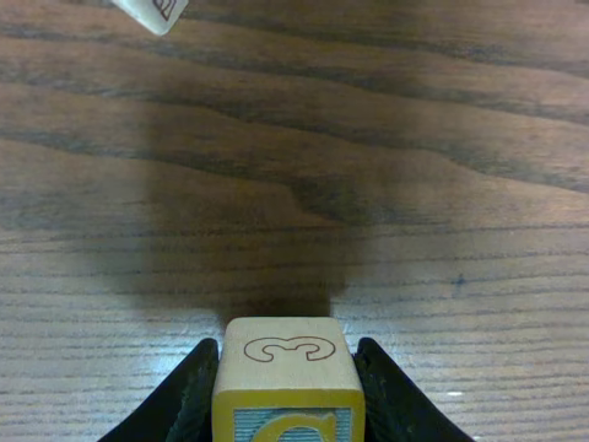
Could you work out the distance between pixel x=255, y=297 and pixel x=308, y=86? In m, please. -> 0.06 m
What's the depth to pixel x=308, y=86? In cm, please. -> 10 cm
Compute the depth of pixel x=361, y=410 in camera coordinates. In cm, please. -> 8 cm
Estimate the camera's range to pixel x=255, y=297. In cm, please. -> 11 cm
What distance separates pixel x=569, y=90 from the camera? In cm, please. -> 11 cm
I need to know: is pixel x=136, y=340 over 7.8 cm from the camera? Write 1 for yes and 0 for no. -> 1
